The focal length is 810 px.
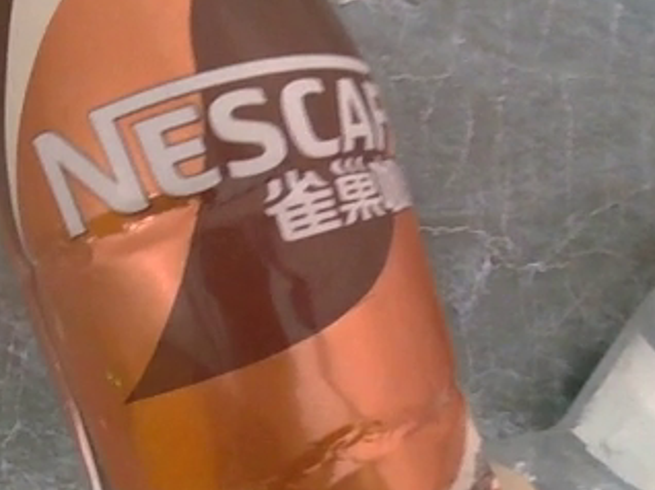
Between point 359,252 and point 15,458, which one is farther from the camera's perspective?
point 15,458

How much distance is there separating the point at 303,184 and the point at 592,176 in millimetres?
108

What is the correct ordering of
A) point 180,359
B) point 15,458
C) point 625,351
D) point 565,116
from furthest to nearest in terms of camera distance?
1. point 565,116
2. point 625,351
3. point 15,458
4. point 180,359

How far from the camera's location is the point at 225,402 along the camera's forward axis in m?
0.09

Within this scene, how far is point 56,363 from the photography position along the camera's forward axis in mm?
102

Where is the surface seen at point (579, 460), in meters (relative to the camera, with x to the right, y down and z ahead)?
(0.044, 0.038, 0.141)

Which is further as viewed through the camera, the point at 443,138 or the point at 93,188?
the point at 443,138

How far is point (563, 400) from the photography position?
18.3 centimetres

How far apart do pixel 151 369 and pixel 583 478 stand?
0.272 feet

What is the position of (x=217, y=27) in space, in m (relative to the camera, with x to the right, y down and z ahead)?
(-0.012, -0.024, 0.093)

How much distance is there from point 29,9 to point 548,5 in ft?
0.38

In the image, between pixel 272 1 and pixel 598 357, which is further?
pixel 598 357

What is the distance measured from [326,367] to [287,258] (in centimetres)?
1.3

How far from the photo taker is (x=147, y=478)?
0.306 feet

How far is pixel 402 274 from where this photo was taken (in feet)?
0.33

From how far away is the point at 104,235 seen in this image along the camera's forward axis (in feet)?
0.30

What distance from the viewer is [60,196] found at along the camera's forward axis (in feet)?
0.30

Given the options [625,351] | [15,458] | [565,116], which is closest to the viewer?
[15,458]

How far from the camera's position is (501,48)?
0.564ft

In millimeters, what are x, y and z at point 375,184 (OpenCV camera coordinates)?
(6, -7, 101)

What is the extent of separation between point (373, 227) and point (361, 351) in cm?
1.5

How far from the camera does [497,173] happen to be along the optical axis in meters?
0.17

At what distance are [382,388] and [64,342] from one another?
0.128 feet
